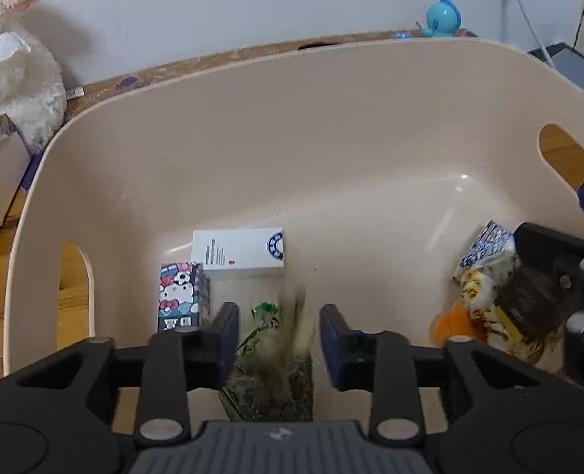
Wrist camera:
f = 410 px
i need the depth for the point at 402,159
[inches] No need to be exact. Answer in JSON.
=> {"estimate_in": 11}
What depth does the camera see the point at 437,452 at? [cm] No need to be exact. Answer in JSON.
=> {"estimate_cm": 6}
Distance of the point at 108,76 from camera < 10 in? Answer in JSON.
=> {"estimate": false}
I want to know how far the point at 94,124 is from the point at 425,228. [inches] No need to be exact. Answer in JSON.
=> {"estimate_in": 9}
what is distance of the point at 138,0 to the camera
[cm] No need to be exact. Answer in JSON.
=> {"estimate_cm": 40}
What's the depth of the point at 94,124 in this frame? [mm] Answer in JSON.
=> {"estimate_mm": 189}
